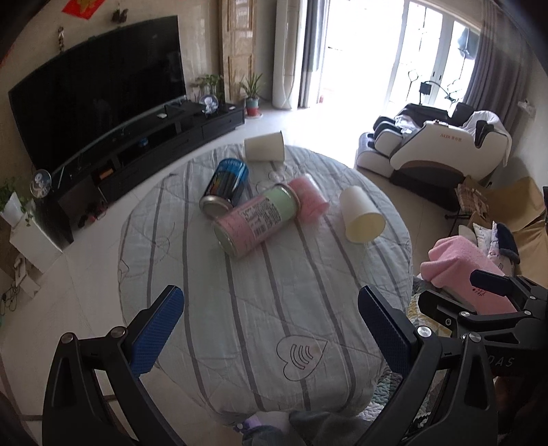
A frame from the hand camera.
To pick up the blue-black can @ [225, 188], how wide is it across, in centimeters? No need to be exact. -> roughly 6 cm
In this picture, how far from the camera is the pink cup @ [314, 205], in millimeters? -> It's 342 mm away.
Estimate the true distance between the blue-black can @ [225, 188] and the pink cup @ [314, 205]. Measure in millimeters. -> ~151 mm
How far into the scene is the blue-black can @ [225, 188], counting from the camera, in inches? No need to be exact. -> Somewhere near 13 in.
